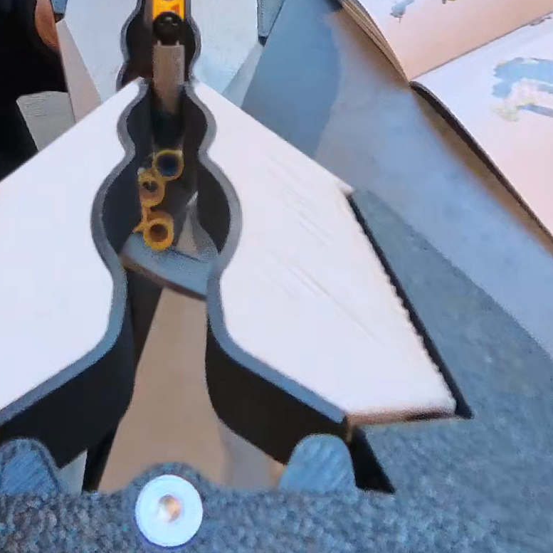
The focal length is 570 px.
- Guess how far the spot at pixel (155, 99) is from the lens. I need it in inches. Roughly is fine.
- Its depth is about 5 inches.
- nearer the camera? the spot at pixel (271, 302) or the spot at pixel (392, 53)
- The spot at pixel (271, 302), by the look of it.
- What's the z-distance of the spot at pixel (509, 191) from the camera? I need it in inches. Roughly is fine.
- I'd say 8 inches.
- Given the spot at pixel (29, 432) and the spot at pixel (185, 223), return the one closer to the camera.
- The spot at pixel (29, 432), I think.
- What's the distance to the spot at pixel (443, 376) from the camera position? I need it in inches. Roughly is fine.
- It's 3 inches away.
